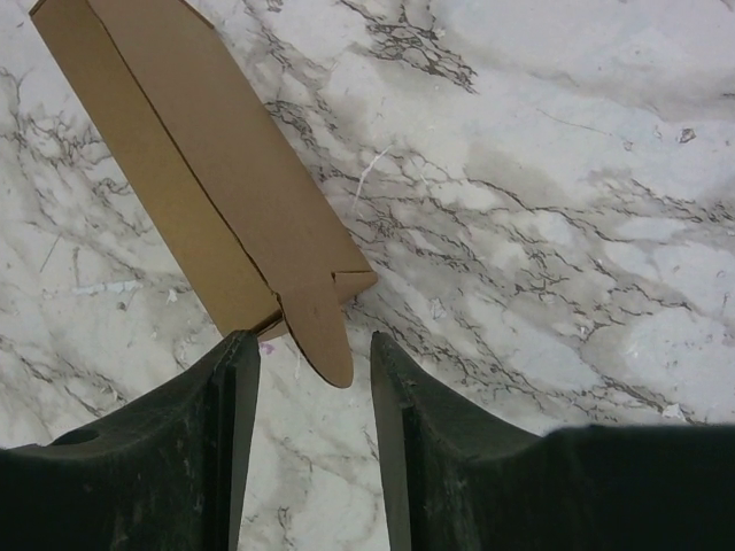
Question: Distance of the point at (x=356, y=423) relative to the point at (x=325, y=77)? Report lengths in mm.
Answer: about 196 mm

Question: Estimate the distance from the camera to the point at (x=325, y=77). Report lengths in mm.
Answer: about 281 mm

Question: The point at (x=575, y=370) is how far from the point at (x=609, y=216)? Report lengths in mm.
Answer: about 79 mm

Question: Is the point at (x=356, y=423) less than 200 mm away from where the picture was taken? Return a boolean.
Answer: false

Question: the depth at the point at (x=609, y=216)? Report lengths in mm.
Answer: about 256 mm

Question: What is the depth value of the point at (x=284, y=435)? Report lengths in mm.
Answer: about 288 mm

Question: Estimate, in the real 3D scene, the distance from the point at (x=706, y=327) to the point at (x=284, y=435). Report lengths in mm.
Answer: about 225 mm

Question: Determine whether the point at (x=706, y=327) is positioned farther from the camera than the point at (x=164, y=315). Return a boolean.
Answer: false

